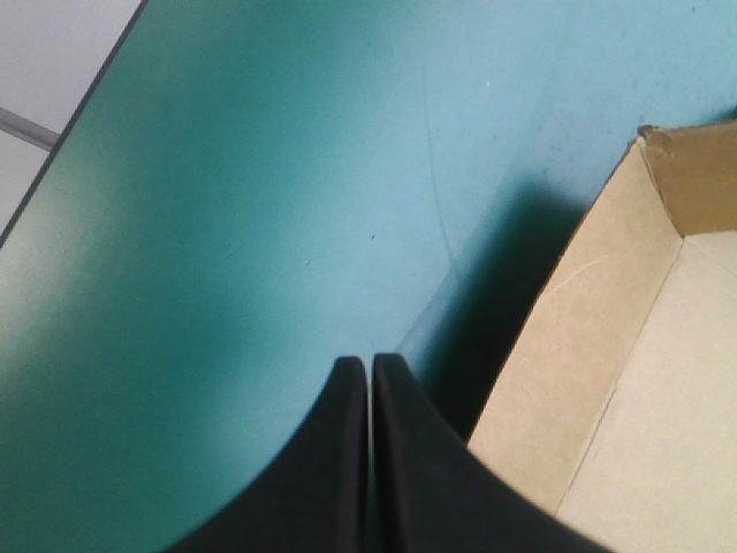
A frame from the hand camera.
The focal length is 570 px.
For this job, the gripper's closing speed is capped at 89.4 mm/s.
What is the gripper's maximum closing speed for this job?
The maximum closing speed is 89.4 mm/s.
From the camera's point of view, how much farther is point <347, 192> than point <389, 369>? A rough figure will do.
17 cm.
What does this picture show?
An open brown cardboard box sits on a teal surface at the right, with the dark fingers of a gripper reaching in from the bottom edge.
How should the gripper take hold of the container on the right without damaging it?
Pinch one of its thin side walls gently so it doesn't bend or crush.
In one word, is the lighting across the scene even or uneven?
Uneven
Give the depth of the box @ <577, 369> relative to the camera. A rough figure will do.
30 cm.
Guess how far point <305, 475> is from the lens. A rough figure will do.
7 cm.
